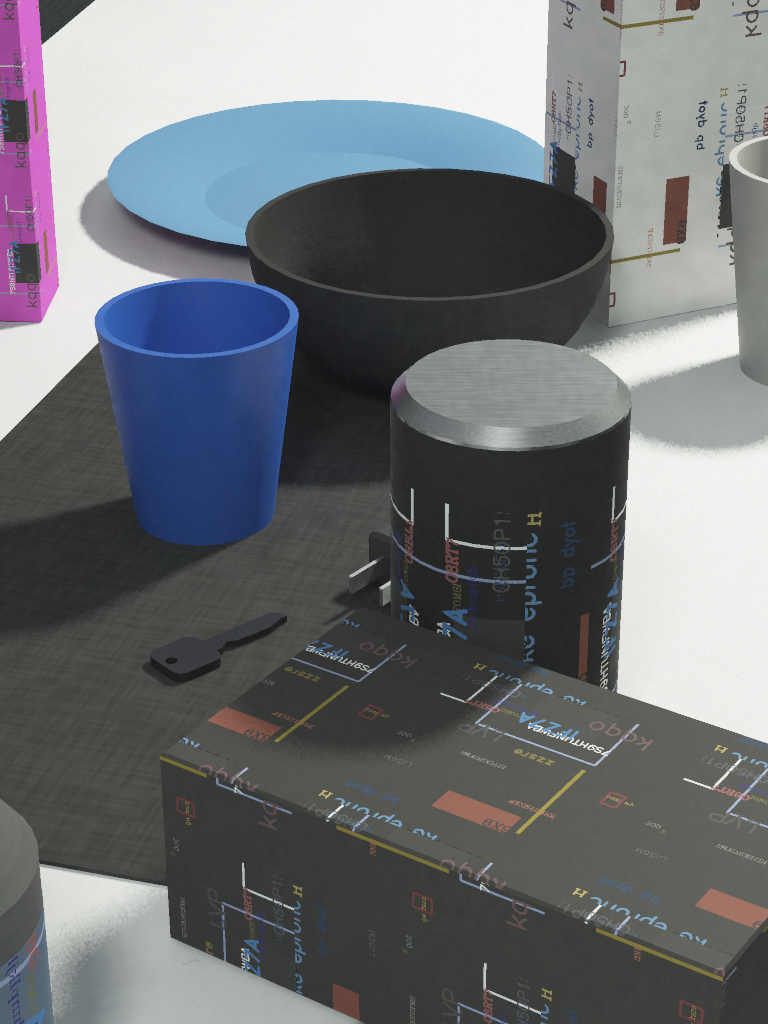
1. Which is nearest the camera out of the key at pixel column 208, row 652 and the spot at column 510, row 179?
key at pixel column 208, row 652
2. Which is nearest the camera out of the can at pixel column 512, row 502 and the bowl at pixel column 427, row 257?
can
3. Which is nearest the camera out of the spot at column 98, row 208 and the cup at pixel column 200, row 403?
cup at pixel column 200, row 403
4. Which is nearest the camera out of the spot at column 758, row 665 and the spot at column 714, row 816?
spot at column 714, row 816
